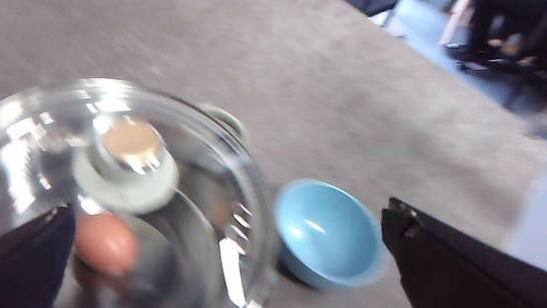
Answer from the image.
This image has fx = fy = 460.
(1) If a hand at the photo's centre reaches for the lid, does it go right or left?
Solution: left
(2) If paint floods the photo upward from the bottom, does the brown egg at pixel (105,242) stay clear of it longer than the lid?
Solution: no
